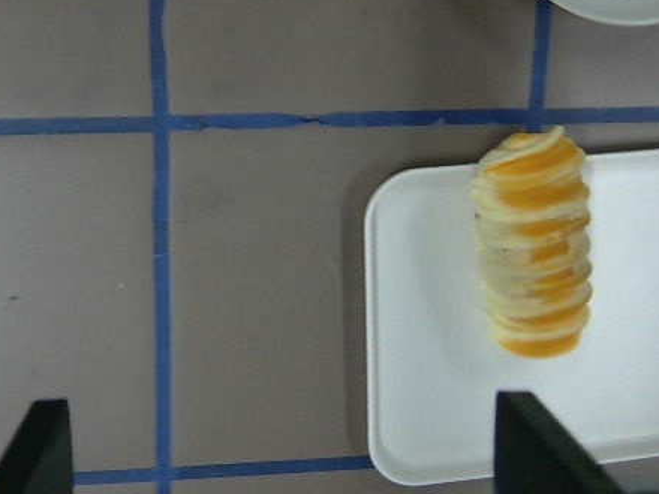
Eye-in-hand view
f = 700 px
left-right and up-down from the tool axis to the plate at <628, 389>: right by 268 mm, down by 139 mm
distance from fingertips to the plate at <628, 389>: 434 mm
